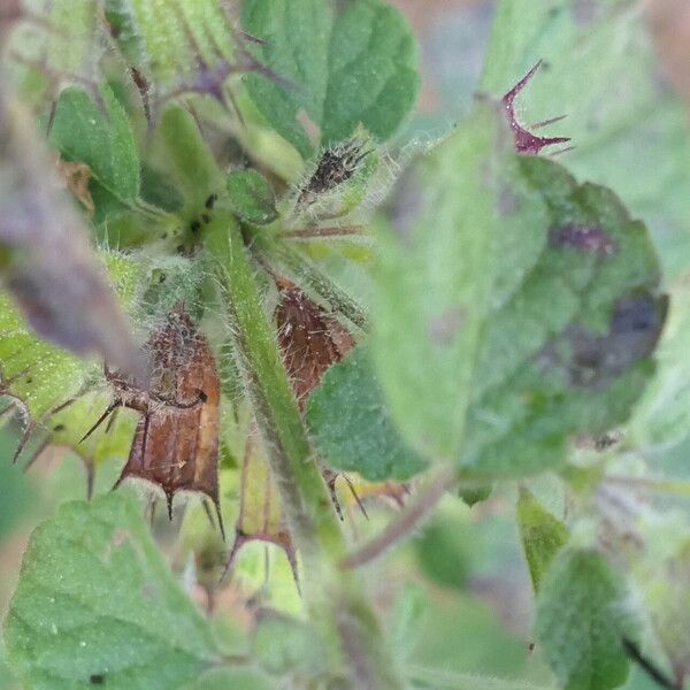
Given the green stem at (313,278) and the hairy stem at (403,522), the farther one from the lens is the green stem.
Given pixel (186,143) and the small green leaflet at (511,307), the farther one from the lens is pixel (186,143).
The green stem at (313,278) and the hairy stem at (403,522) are 2.6 centimetres apart.
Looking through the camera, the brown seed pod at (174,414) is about 9.2 centimetres away.
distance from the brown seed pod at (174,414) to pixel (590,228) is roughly 2.9 centimetres
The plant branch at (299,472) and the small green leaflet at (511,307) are 1.5 centimetres apart.
